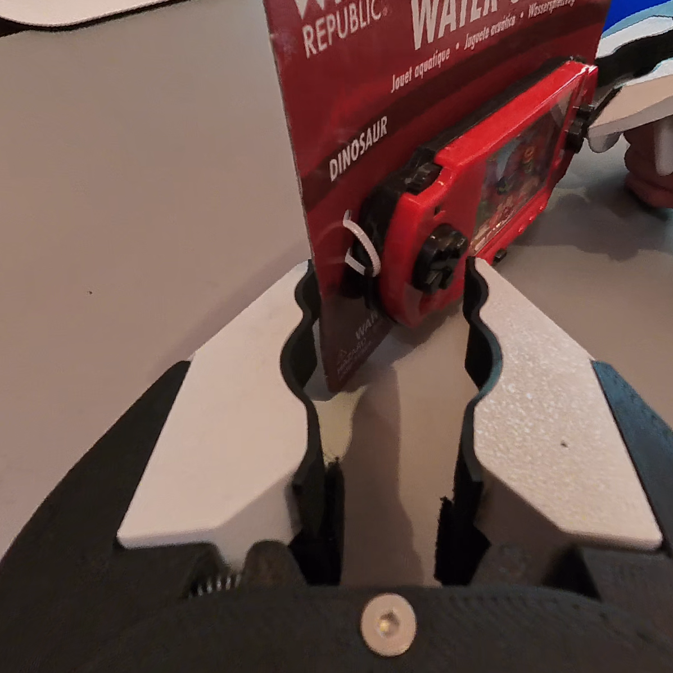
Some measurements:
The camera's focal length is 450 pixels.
**Depth check: is the table at column 86, row 208 in front of the carded toy at column 442, row 98 from the camera's point of view? (Y/N)**
N.

**Distance of the spot at column 457, row 335 from the lens in mm? Use a full sentence.**
Measured from the camera, the spot at column 457, row 335 is 208 mm away.

**what's the real distance the table at column 86, row 208 to the carded toy at column 442, row 98
(Unit: mm) Use a full sentence.**
The straight-line distance between the table at column 86, row 208 and the carded toy at column 442, row 98 is 146 mm.

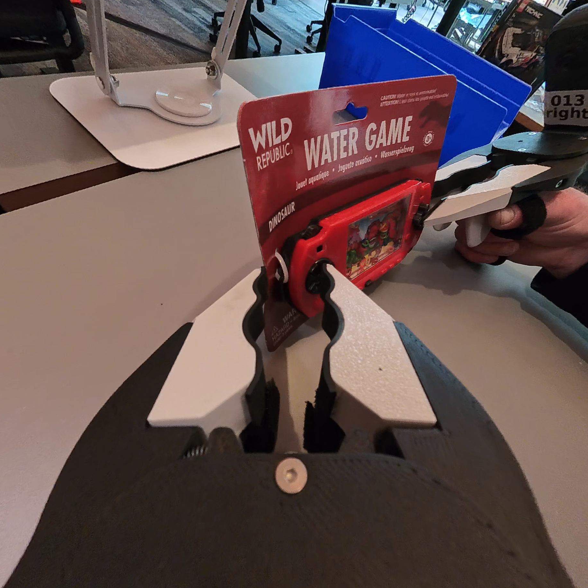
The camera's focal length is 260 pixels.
**Depth check: is the white plate at column 144, row 120 in front of the grey table at column 118, row 287 from the camera's point of view? (Y/N)**
N.

**Distance of the spot at column 229, row 17 from the lens in mm? Use a full sentence.**
Measured from the camera, the spot at column 229, row 17 is 292 mm away.

**what's the real distance the red backing card at column 345, row 146 to the white plate at column 144, row 120
(Unit: mm) Use a full sentence.**
The straight-line distance between the red backing card at column 345, row 146 and the white plate at column 144, row 120 is 259 mm.

